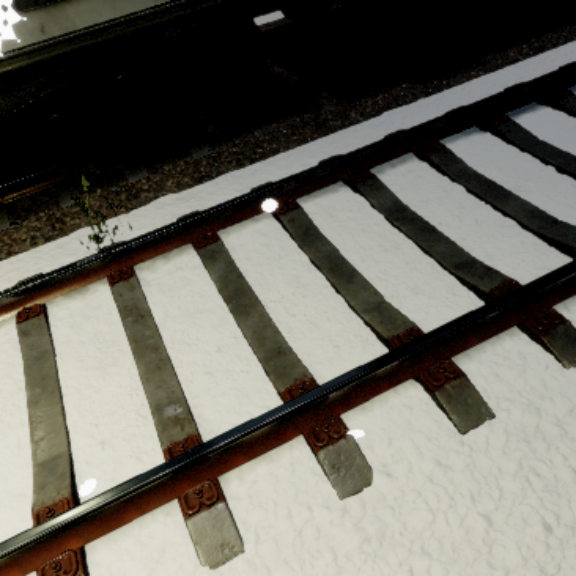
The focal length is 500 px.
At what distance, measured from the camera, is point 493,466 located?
270 cm

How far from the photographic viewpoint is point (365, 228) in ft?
13.9

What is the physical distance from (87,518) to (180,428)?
68 centimetres

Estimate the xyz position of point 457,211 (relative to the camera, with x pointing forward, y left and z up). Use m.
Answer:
(4.21, -1.38, 0.63)

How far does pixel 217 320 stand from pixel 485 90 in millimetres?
4268

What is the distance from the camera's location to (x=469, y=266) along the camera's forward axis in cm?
368

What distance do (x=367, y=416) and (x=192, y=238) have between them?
2188mm

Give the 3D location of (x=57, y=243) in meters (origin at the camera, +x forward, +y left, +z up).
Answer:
(4.97, 2.34, 0.45)

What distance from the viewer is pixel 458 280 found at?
3.66 m

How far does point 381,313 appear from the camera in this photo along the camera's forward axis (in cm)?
346

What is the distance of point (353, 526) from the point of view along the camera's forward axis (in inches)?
100

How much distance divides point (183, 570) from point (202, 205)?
3337 mm

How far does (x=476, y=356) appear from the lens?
3167 millimetres

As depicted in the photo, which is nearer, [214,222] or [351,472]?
[351,472]

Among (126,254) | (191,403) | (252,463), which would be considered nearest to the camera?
(252,463)

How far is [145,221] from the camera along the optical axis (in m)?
4.91

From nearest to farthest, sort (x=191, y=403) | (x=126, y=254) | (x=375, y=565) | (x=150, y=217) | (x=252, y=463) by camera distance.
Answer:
1. (x=375, y=565)
2. (x=252, y=463)
3. (x=191, y=403)
4. (x=126, y=254)
5. (x=150, y=217)

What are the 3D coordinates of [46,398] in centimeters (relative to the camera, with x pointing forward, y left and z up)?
(335, 165, -76)

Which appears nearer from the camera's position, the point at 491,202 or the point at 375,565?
the point at 375,565

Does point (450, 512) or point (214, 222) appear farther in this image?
point (214, 222)

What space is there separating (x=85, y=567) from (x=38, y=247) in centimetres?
341

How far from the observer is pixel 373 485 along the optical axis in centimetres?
267

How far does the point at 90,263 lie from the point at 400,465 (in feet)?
9.17
